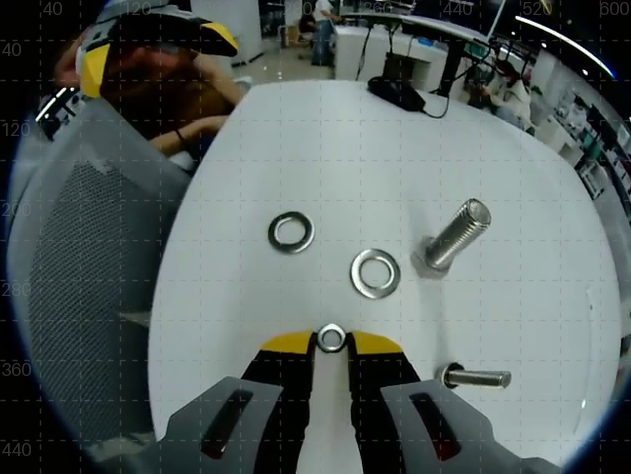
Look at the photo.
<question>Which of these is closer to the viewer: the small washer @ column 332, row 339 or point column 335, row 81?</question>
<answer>The small washer @ column 332, row 339 sits closer.</answer>
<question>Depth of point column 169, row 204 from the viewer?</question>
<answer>19.3 cm from the camera.</answer>
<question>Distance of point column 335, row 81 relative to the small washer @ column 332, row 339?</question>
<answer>They're about 42.2 cm apart.</answer>
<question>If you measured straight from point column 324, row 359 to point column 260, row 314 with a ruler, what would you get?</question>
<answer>The distance is about 5.2 cm.</answer>
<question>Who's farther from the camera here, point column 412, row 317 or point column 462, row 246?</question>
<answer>Point column 412, row 317 is the farther one.</answer>
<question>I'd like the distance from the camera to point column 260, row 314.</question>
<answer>Roughly 12.9 cm.</answer>
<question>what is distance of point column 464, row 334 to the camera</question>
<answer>Around 11.9 cm.</answer>
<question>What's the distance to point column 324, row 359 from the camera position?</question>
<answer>It's 11.6 cm away.</answer>
